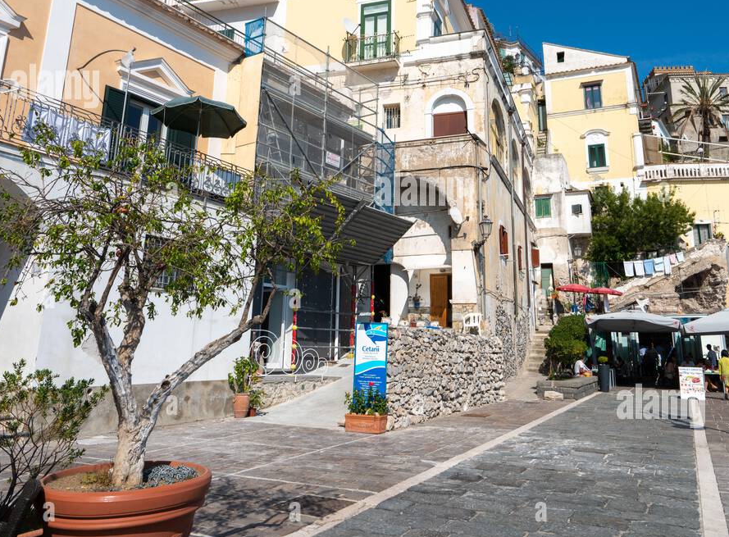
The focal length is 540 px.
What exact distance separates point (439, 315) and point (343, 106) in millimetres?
7573

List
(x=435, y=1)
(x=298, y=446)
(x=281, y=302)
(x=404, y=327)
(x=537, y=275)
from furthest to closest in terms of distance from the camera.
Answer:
(x=537, y=275) → (x=435, y=1) → (x=281, y=302) → (x=404, y=327) → (x=298, y=446)

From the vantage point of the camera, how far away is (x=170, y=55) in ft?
41.6

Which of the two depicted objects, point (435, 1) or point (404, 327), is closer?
point (404, 327)

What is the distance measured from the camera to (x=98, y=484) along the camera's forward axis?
3.90 metres

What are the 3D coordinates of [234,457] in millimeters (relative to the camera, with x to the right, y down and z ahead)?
(-1828, 2696, 8262)

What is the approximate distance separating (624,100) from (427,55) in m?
23.0

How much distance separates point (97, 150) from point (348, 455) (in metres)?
5.83

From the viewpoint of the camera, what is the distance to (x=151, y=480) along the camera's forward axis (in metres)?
4.05

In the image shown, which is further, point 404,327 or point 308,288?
point 308,288

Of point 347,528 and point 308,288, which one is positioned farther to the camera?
point 308,288

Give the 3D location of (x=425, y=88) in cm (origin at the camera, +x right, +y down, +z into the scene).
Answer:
(230, -674, 1978)

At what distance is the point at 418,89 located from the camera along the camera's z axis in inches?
783

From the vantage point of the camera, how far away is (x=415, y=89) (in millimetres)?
19939

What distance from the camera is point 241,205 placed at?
14.0 feet

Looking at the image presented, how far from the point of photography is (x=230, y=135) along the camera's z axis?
976 cm

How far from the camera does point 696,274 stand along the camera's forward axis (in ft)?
97.8

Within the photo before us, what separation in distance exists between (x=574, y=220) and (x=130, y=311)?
104 feet

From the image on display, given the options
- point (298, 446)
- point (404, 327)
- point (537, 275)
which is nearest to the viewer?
point (298, 446)

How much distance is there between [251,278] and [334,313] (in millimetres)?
12396

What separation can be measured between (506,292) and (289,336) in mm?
9336

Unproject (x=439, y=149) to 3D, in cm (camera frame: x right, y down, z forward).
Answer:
(265, -419, 1861)

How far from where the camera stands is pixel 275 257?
4.30 metres
